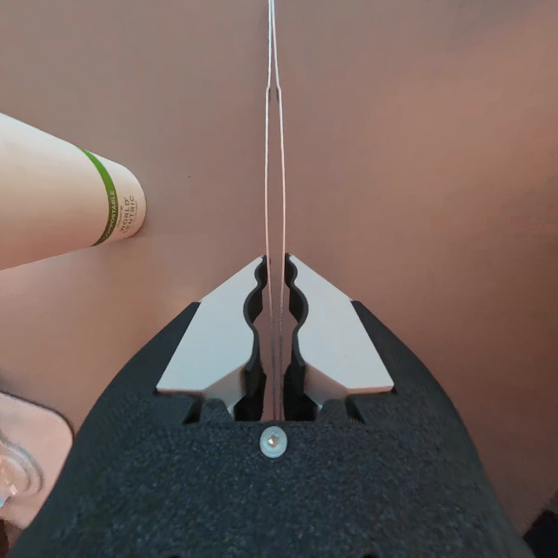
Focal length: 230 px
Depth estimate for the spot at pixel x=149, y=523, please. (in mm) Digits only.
39
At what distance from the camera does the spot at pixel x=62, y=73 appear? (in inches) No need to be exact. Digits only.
7
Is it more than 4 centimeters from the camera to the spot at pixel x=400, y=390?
Yes
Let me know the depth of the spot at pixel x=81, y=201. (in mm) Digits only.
135
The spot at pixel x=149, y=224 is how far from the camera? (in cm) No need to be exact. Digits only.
20
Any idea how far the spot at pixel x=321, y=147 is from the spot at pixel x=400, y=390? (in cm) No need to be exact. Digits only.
16
